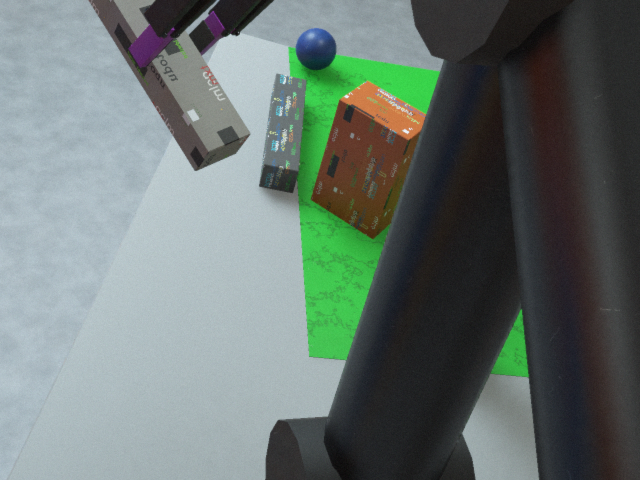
From where the picture was taken, the surface at x=65, y=173 is about 238 cm away.
Seen from the camera, the box at x=367, y=158 lies at a depth of 102 cm.
Between the surface at x=294, y=142 and the surface at x=470, y=120, the greater distance from the camera belongs to the surface at x=294, y=142.
The direct distance between the ball at x=316, y=49 and the surface at x=90, y=83 works out to 158 cm.
The picture puts the surface at x=578, y=87 at a depth of 33 cm.
In terms of distance to the camera, between the ball at x=316, y=49 and the surface at x=415, y=280 the larger belongs to the ball at x=316, y=49.
The picture puts the surface at x=90, y=83 at a depth of 269 cm.
The surface at x=392, y=197 appears at a camera distance of 104 cm.
